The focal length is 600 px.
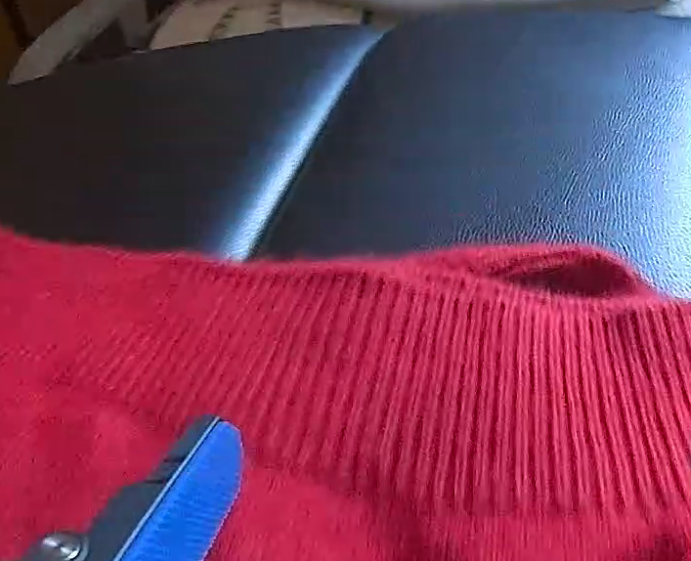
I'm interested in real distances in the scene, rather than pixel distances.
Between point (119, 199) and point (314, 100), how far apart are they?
135 millimetres

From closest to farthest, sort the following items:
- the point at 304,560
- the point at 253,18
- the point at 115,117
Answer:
the point at 304,560 → the point at 115,117 → the point at 253,18

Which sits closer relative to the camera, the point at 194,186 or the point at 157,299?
the point at 157,299

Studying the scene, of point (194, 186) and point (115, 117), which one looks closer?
point (194, 186)

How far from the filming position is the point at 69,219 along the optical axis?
0.351 metres

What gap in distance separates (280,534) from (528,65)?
293mm

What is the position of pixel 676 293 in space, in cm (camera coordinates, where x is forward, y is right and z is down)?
(19.7, 12.1, 0.6)

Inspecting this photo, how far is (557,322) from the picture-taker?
163 millimetres

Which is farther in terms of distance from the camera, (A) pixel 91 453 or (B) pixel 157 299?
(B) pixel 157 299

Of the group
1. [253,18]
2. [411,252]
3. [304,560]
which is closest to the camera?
[304,560]

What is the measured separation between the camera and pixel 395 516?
0.138m

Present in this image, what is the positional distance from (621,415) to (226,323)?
122 millimetres

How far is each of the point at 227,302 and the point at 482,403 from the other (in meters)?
0.092

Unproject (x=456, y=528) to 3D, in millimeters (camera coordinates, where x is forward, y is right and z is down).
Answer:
(131, 24, 58)

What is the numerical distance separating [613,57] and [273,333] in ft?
0.871

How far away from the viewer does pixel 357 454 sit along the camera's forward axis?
0.150m

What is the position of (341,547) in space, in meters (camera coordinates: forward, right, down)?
(0.135, -0.003, 0.064)

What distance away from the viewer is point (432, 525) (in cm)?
13.3

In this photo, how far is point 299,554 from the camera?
0.439 feet

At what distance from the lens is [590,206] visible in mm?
239

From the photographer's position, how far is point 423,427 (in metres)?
0.150

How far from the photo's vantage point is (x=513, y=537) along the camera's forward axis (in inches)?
4.94

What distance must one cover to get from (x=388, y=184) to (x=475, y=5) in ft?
1.340
